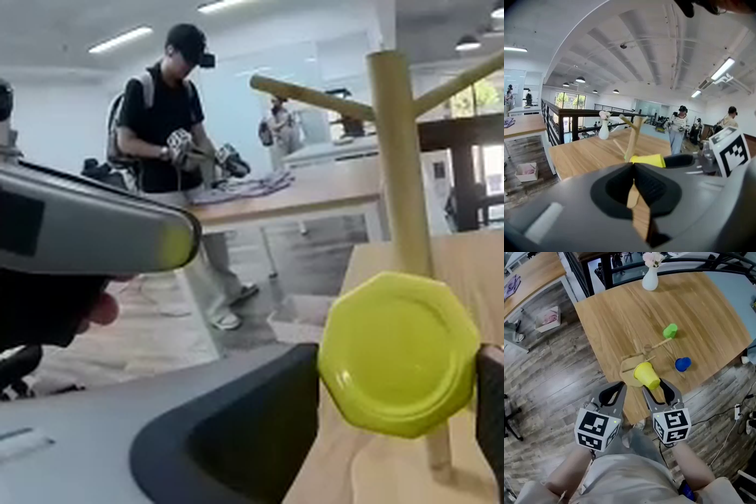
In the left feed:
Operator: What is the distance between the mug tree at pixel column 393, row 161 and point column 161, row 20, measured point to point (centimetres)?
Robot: My estimate is 665.3cm.
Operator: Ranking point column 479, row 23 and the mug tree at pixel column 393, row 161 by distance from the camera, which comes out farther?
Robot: point column 479, row 23
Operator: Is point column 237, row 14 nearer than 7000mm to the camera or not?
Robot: Yes
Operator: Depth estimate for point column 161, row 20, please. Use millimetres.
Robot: That's 5235mm.
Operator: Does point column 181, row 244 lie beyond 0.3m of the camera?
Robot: No
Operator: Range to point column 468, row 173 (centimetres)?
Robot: It's roughly 71.6cm from the lens.
